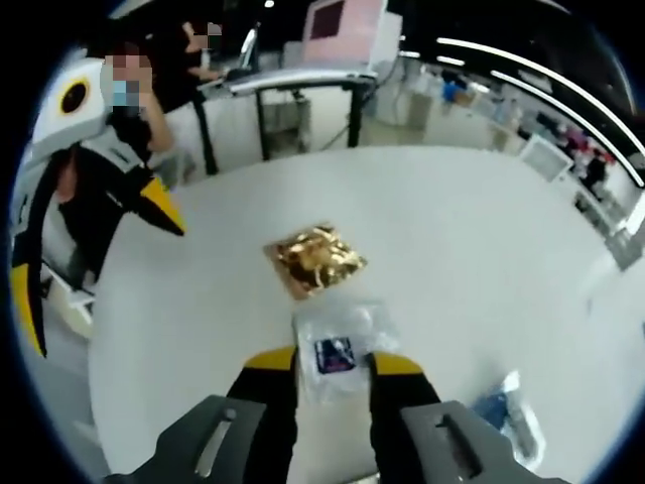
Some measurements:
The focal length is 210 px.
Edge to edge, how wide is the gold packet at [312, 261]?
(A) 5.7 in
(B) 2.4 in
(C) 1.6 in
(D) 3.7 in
B
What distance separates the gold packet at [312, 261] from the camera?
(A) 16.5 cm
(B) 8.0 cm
A
